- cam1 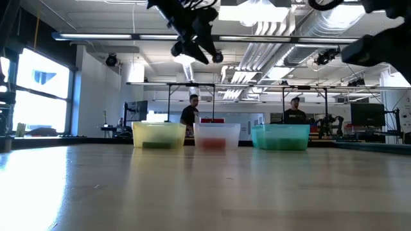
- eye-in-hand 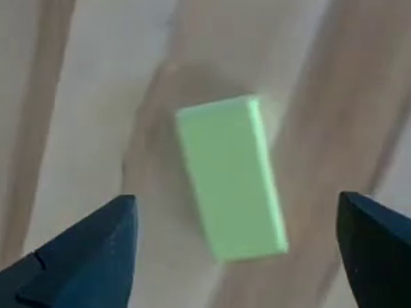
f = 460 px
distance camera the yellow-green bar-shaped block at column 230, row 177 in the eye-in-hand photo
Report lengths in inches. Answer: Approximately 7.1 inches
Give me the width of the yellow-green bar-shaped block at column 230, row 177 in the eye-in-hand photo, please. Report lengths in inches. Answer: Approximately 1.3 inches
